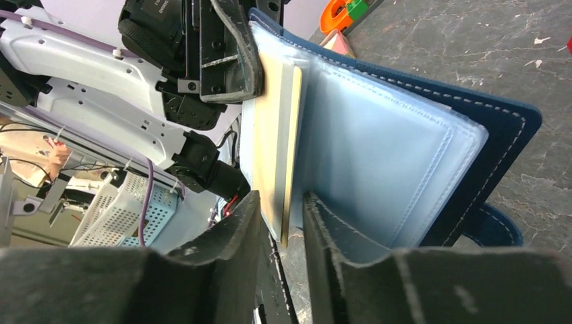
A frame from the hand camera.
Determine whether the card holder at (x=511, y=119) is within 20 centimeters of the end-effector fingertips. Yep.
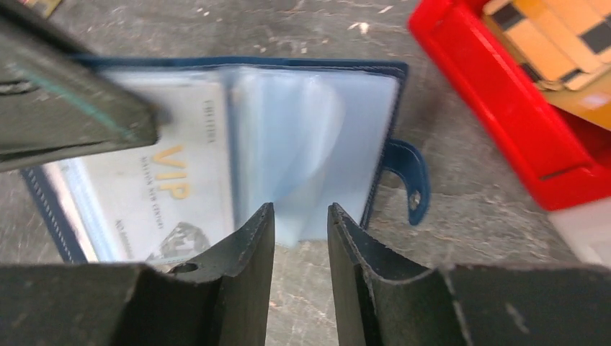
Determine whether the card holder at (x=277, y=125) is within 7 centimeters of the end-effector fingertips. Yep.
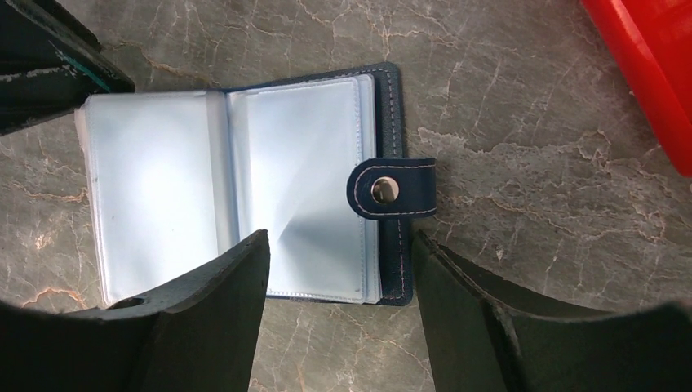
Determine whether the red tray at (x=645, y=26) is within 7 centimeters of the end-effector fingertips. Nope.
